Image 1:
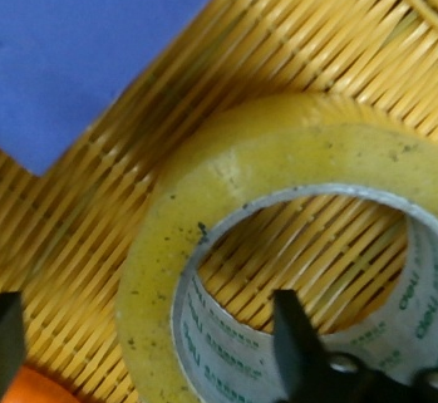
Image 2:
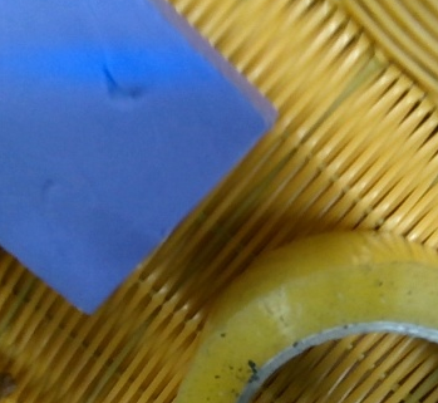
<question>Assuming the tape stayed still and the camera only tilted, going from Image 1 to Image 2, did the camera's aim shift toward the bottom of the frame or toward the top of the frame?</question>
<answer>toward the top of the frame</answer>
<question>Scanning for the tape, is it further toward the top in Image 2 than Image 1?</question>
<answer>no</answer>
